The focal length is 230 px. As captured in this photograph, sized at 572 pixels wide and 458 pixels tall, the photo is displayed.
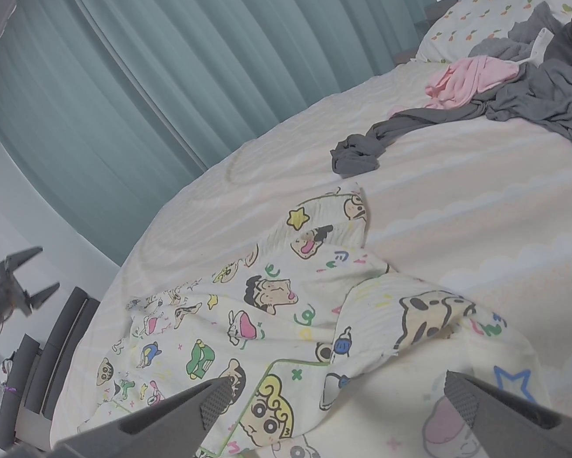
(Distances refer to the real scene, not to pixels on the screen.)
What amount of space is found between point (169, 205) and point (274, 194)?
109.7 centimetres

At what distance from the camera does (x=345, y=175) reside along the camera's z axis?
311 millimetres

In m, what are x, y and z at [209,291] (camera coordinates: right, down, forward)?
(-0.105, 0.080, 0.297)

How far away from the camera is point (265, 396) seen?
12.3 cm

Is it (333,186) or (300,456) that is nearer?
(300,456)

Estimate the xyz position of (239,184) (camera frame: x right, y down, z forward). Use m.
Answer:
(-0.120, -0.117, 0.599)

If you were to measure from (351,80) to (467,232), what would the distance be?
4.384 feet

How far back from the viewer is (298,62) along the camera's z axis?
1.133 m

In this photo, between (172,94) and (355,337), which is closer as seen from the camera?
(355,337)

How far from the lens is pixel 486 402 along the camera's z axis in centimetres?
4.1

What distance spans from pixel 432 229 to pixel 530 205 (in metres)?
0.090

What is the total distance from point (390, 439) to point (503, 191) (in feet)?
0.716

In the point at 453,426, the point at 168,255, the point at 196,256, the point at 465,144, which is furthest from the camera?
the point at 168,255

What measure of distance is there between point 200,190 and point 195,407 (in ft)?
3.109

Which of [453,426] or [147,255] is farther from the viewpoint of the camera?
[147,255]

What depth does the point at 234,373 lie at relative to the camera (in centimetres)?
18.0

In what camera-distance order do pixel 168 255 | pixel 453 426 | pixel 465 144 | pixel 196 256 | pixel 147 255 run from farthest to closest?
1. pixel 147 255
2. pixel 168 255
3. pixel 196 256
4. pixel 465 144
5. pixel 453 426

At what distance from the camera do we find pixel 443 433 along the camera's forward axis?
2.65 inches

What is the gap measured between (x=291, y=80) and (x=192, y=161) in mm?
813

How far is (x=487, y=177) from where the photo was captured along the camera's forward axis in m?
0.170

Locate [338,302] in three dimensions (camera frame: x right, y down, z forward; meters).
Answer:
(0.036, 0.051, 0.151)

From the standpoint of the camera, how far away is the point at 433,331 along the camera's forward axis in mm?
88

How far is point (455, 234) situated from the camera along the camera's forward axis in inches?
5.86
